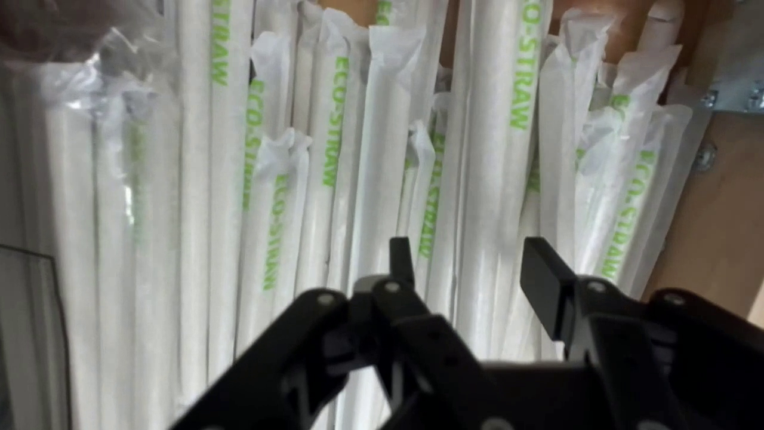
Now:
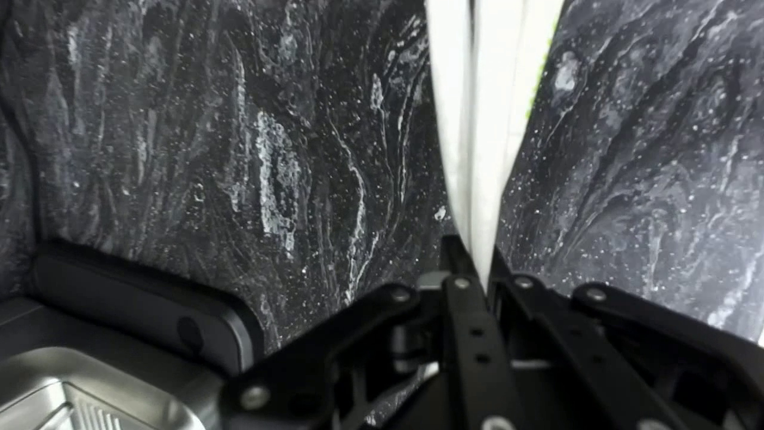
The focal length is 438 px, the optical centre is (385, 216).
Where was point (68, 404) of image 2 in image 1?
out of view
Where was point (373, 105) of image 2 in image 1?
out of view
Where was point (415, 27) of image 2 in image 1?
out of view
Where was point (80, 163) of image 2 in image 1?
out of view
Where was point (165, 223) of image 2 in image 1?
out of view
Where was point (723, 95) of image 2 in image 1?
out of view
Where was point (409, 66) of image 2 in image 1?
out of view
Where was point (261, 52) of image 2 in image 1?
out of view
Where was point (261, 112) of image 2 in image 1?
out of view
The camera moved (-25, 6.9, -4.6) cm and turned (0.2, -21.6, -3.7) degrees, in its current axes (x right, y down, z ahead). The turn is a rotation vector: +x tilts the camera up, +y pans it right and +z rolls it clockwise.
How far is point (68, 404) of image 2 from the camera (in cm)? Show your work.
Match in image 1: out of view, so can't triangulate
Estimated depth ≈ 40.1 cm
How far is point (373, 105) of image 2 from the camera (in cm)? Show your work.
Match in image 1: out of view, so can't triangulate
Estimated depth ≈ 25.3 cm
